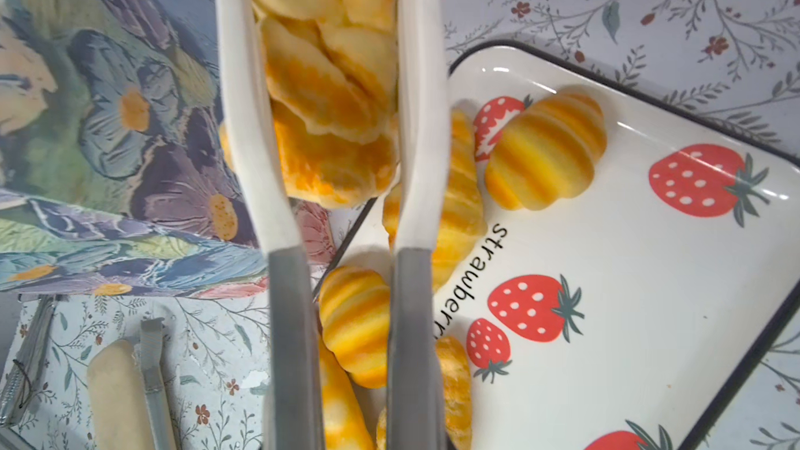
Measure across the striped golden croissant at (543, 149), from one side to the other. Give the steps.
Physical size: about 6.4 cm
Edges: (526, 108), (564, 198)
Size in the image = sqrt((564 - 526)^2 + (198 - 108)^2) = 98 px
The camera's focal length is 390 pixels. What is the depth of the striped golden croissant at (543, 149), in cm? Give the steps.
Depth = focal length * physical size / size in the image = 390 * 6.4 / 98 = 25.5 cm
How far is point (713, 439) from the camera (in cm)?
24.4
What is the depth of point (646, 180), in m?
0.275
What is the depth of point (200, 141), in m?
0.221
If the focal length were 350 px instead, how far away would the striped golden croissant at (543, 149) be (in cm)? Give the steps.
Depth = focal length * physical size / size in the image = 350 * 6.4 / 98 = 22.9 cm
